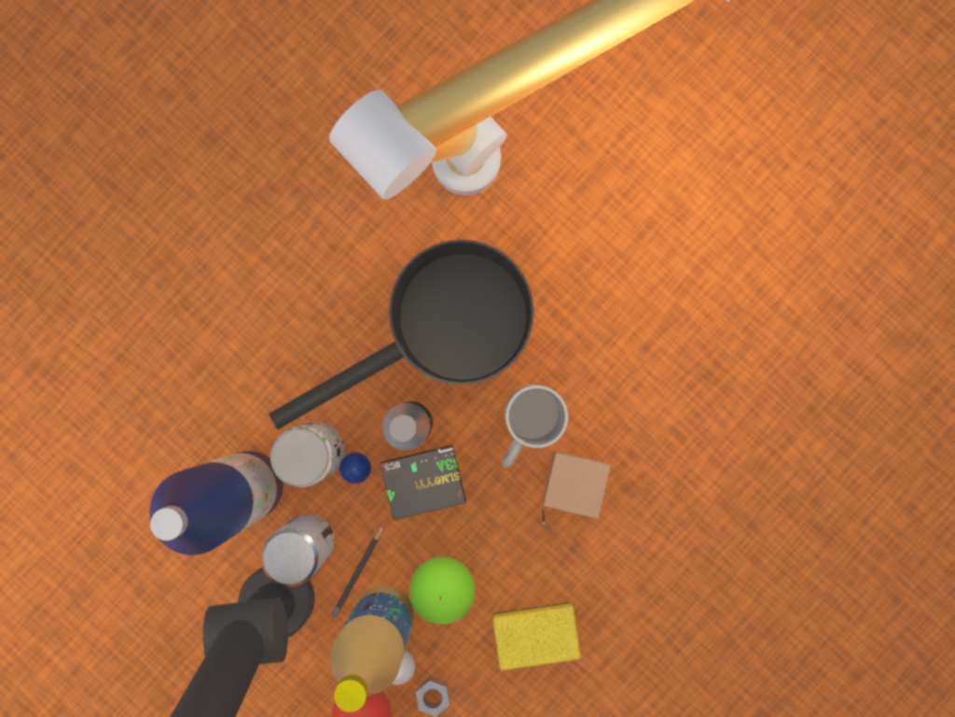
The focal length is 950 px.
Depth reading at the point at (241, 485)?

About 1.019 m.

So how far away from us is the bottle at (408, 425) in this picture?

About 1.079 m.

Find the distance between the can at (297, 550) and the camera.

About 1.081 m.

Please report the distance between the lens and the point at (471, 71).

About 0.876 m.

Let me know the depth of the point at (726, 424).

About 1.201 m.

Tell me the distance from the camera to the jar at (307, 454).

About 1.083 m.

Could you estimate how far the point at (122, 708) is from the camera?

About 1.201 m.

